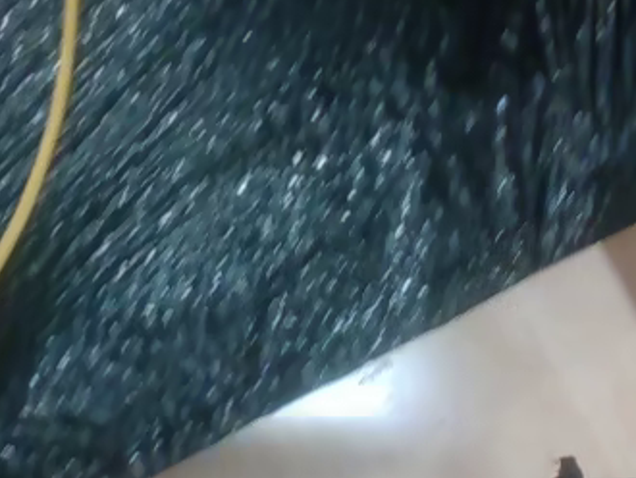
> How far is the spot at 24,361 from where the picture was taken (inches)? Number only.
17.8
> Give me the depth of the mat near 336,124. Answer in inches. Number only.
18.8
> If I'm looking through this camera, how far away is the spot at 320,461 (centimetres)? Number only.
46.3
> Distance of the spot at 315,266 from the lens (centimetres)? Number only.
46.4
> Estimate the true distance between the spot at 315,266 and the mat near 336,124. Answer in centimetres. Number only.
6.0
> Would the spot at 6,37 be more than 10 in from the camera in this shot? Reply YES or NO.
YES
